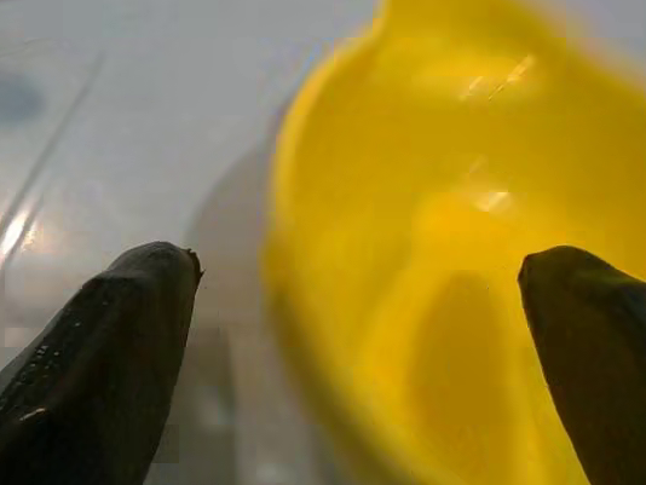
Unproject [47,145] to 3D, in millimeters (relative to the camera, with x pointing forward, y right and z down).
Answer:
(122, -68, -24)

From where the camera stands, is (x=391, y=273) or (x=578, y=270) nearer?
(x=578, y=270)

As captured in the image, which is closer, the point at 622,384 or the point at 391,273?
the point at 622,384

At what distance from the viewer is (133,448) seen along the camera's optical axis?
6.9cm

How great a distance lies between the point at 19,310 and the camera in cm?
10.0

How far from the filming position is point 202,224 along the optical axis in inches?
4.53

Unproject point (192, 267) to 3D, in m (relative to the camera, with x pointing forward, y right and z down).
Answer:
(0.099, -0.026, 0.005)

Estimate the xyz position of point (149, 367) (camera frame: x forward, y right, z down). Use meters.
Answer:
(0.073, -0.026, 0.018)

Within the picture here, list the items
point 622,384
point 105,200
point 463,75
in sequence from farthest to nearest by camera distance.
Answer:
point 463,75
point 105,200
point 622,384

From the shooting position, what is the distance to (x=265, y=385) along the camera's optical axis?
0.10 m

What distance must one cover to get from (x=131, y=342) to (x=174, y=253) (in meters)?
0.03

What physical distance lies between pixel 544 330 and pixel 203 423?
0.215 ft

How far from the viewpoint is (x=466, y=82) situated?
146 millimetres

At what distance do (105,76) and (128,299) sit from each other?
0.300ft

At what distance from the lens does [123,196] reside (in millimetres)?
119

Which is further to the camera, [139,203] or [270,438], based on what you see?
[139,203]

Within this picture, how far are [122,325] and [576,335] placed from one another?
68 millimetres

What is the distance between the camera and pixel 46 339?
64 millimetres

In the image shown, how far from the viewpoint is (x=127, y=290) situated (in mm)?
72

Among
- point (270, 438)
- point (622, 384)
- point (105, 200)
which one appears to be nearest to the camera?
point (622, 384)

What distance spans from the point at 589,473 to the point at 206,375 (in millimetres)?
69

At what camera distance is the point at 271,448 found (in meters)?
0.09

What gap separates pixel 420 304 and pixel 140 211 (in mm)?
70
